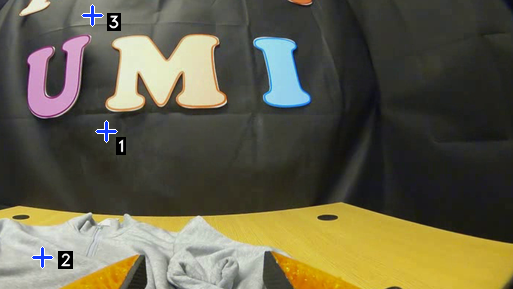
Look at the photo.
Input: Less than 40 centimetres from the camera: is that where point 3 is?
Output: nope
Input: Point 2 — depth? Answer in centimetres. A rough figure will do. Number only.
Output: 21
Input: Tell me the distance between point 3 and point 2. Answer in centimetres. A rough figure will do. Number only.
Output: 94
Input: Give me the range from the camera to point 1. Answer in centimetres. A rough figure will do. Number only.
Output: 62
